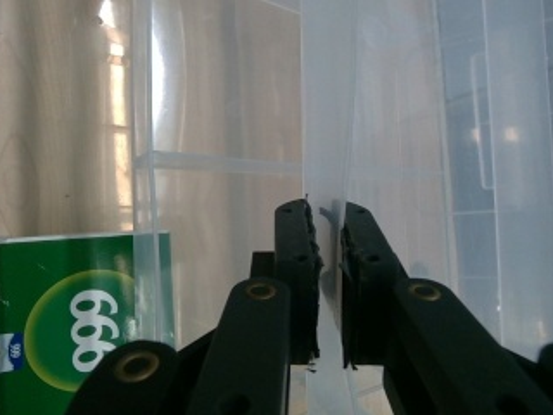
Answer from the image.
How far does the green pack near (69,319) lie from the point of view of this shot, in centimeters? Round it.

17 centimeters

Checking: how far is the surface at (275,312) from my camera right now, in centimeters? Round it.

7 centimeters

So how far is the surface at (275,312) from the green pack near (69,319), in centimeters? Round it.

14 centimeters

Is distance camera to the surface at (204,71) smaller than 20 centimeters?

no

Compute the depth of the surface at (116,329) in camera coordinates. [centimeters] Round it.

18 centimeters

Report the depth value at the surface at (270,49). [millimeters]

337 millimeters

